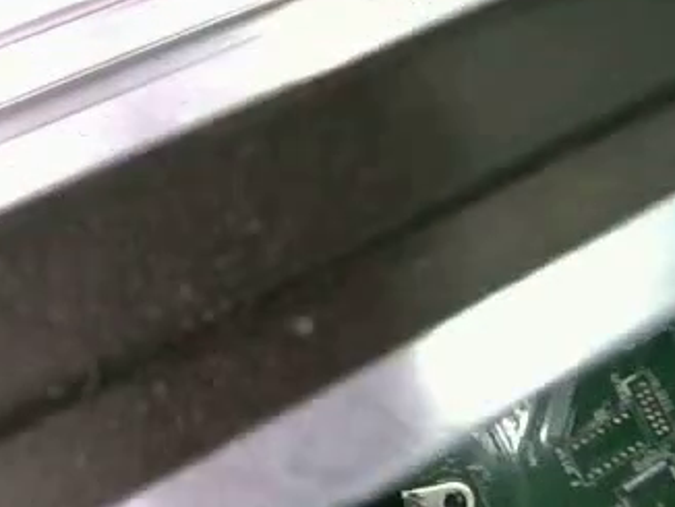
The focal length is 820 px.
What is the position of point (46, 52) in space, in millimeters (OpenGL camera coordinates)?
(-73, 50, -198)

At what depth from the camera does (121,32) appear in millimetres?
203

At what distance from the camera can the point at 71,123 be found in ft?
0.64

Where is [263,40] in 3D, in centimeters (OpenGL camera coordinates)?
(-1.9, 5.6, -21.0)

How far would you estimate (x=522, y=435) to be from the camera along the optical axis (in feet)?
0.65

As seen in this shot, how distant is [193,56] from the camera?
0.673 ft

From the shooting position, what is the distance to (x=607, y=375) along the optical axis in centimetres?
20.4

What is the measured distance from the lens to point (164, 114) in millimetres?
202

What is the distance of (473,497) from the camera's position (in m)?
0.19

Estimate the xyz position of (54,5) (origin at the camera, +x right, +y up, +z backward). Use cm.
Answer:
(-7.2, 6.3, -20.2)

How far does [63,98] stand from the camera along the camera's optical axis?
0.20 metres

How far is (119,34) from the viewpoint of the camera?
203mm
